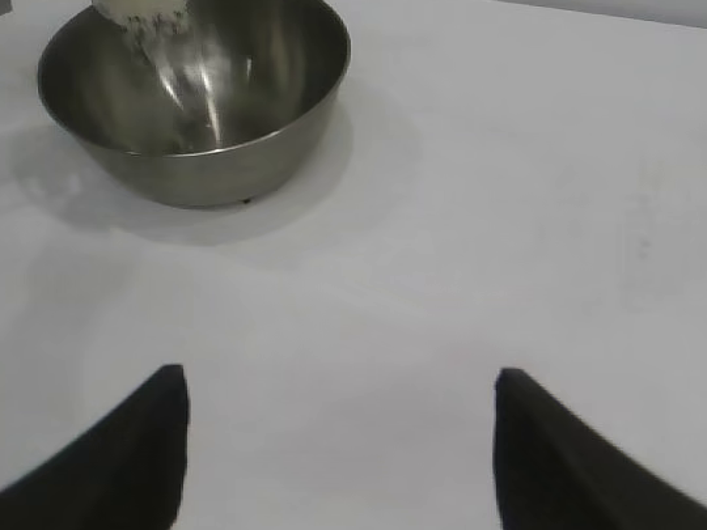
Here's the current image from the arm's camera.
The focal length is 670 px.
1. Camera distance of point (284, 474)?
about 35.3 cm
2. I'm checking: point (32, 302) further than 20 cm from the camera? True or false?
true
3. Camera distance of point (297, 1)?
about 51.7 cm
